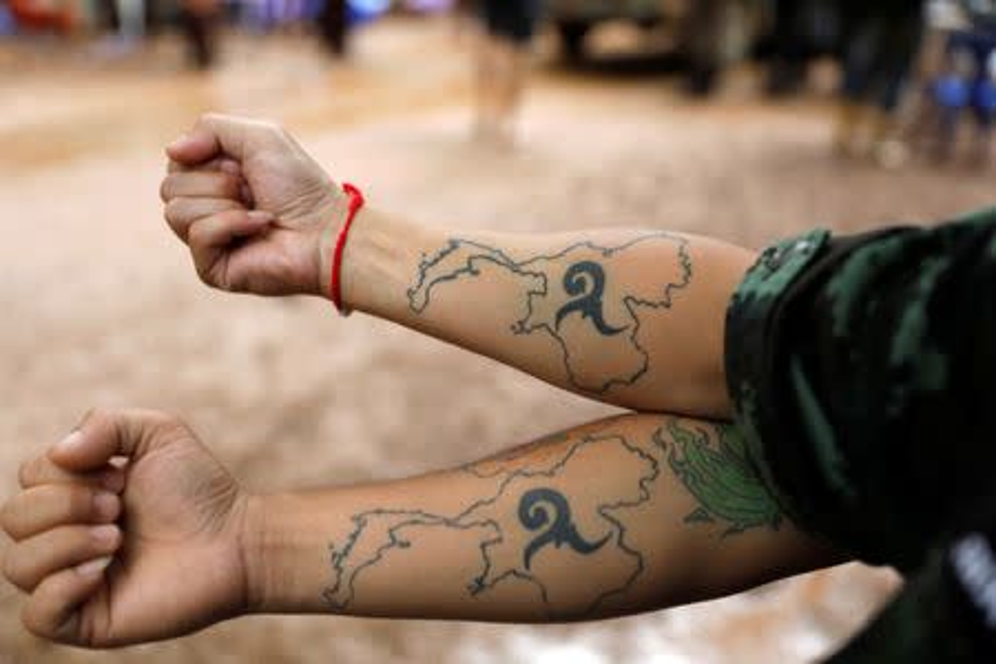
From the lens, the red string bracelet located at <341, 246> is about 741 millimetres away.
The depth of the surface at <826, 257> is 618 millimetres.
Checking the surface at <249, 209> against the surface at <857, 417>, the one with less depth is the surface at <857, 417>.
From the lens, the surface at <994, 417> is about 545 millimetres away.
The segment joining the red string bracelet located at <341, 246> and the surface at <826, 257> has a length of 233 millimetres.
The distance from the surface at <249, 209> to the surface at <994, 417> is 375 millimetres.
